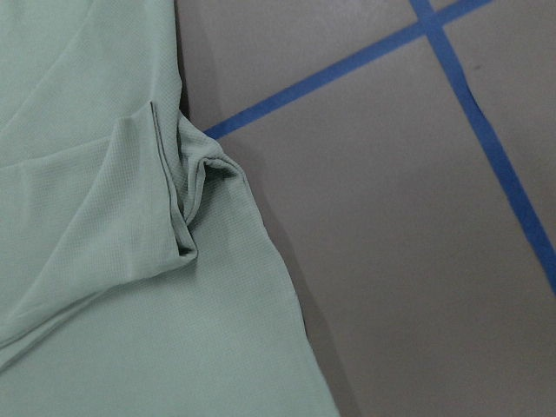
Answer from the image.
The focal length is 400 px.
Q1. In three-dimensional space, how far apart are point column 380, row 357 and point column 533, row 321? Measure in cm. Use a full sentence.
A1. From point column 380, row 357 to point column 533, row 321 it is 8.5 centimetres.

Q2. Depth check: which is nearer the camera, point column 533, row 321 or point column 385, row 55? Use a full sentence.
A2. Looking at point column 533, row 321 and point column 385, row 55, the camera sits closer to point column 533, row 321.

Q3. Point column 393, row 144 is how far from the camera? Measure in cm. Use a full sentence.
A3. The distance from the camera to point column 393, row 144 is 24.5 centimetres.

